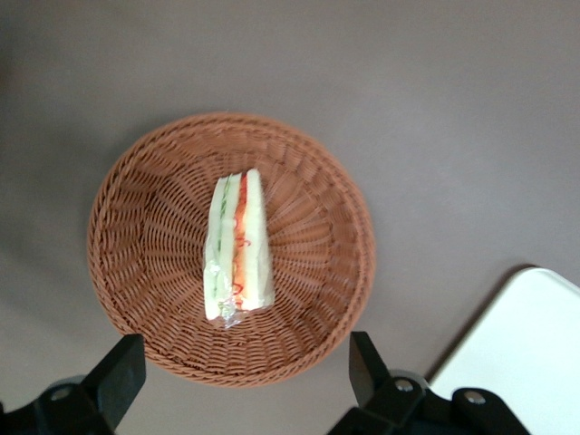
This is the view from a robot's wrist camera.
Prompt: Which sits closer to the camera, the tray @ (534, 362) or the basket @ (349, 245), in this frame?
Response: basket

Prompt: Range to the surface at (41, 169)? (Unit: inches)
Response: 15.4

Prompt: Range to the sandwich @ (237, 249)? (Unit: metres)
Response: 0.323

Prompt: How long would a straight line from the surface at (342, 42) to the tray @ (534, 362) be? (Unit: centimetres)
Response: 45.1

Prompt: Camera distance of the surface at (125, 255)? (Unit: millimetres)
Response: 385

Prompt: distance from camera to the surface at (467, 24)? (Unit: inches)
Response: 14.2

